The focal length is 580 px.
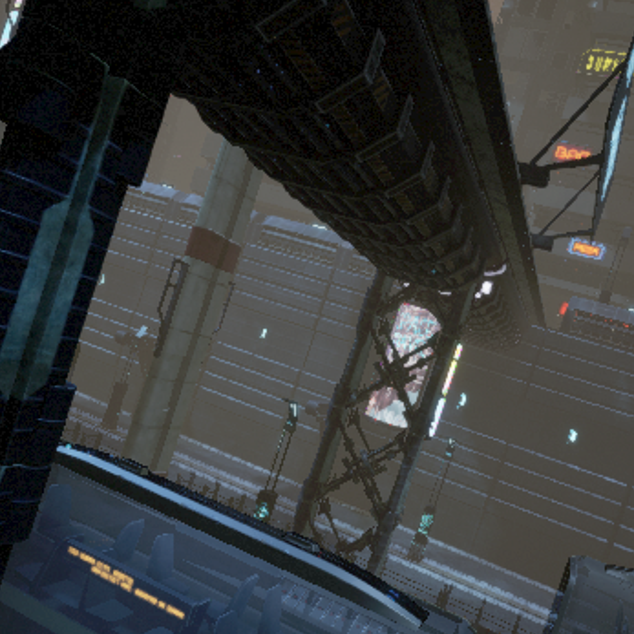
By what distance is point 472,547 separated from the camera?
27.8 m

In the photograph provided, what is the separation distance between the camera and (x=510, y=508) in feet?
88.7

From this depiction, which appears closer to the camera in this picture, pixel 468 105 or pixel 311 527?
pixel 468 105

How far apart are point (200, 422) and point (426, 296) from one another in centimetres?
2082

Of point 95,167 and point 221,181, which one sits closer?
point 95,167

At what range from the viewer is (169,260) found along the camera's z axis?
37.8 meters

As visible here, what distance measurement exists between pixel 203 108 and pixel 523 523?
2511 centimetres

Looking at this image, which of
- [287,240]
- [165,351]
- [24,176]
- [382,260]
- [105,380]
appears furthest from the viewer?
[105,380]

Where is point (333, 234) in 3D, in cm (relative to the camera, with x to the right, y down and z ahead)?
(115, -458, 3466)

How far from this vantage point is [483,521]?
27.7 meters

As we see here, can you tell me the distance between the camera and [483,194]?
41.8 ft

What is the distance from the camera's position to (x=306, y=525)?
1759cm

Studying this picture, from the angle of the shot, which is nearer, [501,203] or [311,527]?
[501,203]

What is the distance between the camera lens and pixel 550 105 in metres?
42.7

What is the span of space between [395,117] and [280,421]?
1042 inches

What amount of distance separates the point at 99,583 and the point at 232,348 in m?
27.4

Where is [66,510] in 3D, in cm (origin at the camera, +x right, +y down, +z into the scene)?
(-402, 321, 988)

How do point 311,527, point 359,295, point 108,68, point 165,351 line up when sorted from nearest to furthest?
point 108,68 < point 311,527 < point 165,351 < point 359,295

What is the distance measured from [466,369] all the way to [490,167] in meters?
18.8

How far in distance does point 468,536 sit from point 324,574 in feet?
77.7

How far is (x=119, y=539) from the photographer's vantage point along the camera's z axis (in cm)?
890

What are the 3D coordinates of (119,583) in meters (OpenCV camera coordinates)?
(-2.29, 3.17, 6.95)

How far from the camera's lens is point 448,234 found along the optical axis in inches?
465
